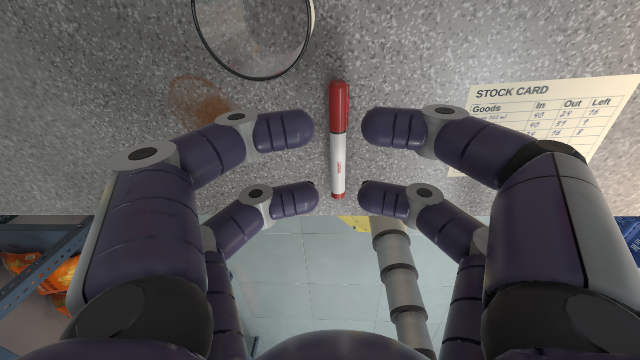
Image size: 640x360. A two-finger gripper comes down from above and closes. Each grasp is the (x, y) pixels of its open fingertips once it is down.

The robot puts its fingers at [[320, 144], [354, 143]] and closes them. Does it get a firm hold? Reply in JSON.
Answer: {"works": true}

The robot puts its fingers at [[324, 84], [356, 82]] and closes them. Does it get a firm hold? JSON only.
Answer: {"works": false, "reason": "off_balance"}

